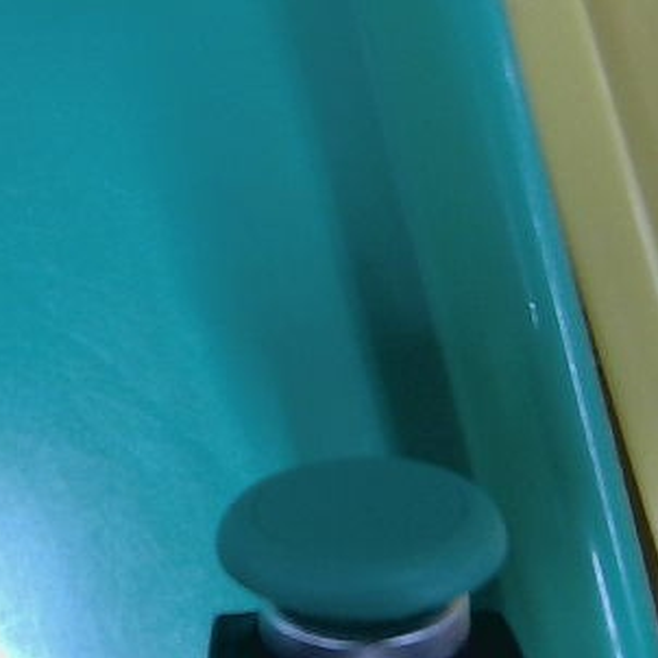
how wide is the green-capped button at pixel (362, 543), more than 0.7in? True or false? true
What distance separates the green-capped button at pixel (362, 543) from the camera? 13.6cm
